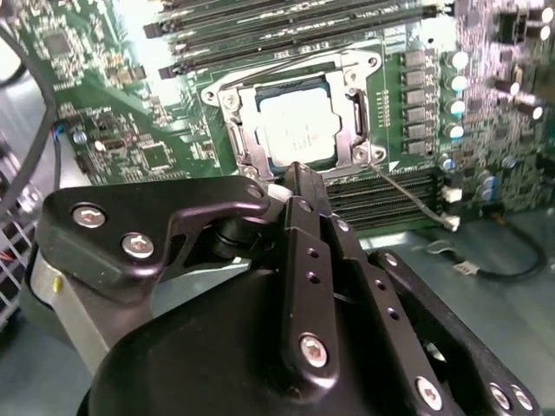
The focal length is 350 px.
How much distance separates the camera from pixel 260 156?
0.213 meters

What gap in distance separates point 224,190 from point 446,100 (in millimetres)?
159

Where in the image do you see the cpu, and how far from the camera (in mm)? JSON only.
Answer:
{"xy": [295, 130], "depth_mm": 203}

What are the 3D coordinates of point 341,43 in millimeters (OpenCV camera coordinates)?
(35, -88, 186)

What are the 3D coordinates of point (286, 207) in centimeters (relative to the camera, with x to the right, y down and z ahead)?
(0.4, 0.1, 12.0)

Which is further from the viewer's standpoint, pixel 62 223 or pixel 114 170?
pixel 114 170

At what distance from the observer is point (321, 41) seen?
0.185 m

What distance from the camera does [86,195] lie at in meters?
0.078

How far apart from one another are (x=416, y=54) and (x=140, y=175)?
0.183m

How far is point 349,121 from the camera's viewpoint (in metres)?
0.202

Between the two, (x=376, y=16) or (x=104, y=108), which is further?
(x=104, y=108)

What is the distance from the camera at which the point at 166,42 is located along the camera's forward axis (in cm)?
18.4

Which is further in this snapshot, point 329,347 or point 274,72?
point 274,72

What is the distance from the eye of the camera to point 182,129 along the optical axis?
0.213 meters

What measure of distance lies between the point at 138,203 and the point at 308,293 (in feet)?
0.153

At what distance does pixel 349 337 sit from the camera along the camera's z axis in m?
0.082

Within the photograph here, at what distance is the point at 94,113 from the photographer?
0.684 ft

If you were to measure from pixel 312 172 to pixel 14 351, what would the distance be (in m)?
0.234
